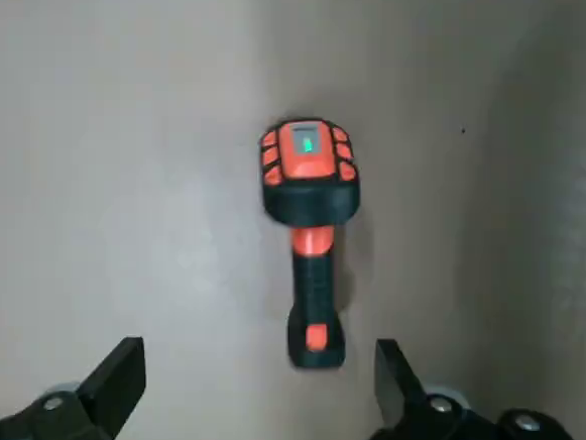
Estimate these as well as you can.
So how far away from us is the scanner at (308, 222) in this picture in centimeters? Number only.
26.4
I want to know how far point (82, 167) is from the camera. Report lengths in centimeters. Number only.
33.8
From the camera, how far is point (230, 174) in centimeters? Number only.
34.2
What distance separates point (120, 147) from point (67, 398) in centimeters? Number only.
27.0
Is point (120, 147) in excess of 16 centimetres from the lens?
yes
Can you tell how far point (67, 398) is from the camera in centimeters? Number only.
10.5
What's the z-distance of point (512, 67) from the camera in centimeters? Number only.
32.4
